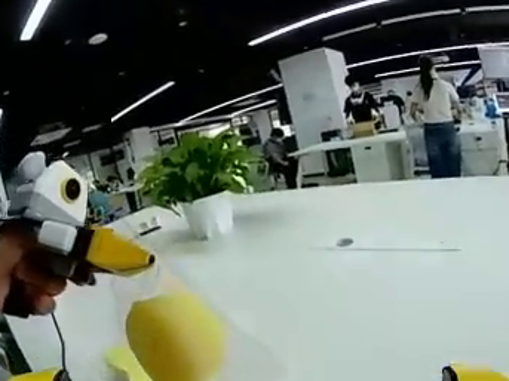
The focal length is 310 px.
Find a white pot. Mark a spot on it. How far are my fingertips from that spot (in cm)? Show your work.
Where the fingertips would meet: pixel (281, 363), depth ≈ 12.8 cm
White pot: pixel (209, 215), depth ≈ 91.6 cm
Forward = object depth - fingertip depth = 91.6 - 12.8 = 78.8 cm
Right of the fingertips ≈ -14.7 cm
Down from the fingertips ≈ -11.6 cm
Straight-line distance = √(forward² + right² + down²) = √(78.8² + (-14.7)² + (-11.6)²) = 81.0 cm
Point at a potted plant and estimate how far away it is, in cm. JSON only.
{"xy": [189, 178], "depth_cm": 81.9}
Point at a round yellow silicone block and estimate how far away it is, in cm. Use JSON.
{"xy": [175, 334], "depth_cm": 19.0}
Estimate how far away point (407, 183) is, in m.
1.016
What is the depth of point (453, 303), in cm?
35.9
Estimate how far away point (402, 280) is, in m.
0.452
